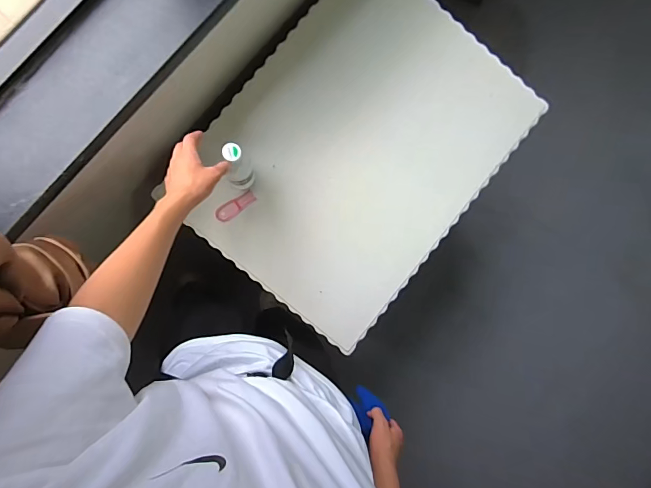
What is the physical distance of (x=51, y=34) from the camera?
22.61 inches

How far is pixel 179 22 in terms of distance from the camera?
61.8 cm

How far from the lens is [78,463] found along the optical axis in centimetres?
25.9

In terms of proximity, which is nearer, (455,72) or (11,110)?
(11,110)

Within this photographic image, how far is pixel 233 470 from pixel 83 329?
0.183 metres

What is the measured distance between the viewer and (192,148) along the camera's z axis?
64.2 cm

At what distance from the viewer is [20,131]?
0.579 m

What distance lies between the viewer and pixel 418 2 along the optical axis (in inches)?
37.16

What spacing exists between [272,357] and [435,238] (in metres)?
0.509

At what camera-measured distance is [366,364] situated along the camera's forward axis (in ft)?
6.426

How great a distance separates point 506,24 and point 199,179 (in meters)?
1.534

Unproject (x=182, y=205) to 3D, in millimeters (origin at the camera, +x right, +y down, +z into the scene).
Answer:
(-206, -55, 569)

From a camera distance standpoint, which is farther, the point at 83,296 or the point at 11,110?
the point at 11,110

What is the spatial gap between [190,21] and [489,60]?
698 millimetres

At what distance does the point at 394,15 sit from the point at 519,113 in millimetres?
371

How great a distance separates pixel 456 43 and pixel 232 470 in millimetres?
971

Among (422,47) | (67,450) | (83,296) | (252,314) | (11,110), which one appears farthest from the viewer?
(252,314)

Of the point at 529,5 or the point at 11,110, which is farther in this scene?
the point at 529,5

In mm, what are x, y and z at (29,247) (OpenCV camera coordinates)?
(-380, 5, 498)

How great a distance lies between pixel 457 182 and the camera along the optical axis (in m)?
0.950

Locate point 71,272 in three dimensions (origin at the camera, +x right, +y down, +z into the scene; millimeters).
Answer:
(-347, 40, 533)

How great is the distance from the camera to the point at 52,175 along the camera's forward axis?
58.9 centimetres

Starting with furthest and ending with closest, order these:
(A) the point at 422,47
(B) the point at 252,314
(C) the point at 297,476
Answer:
1. (B) the point at 252,314
2. (A) the point at 422,47
3. (C) the point at 297,476
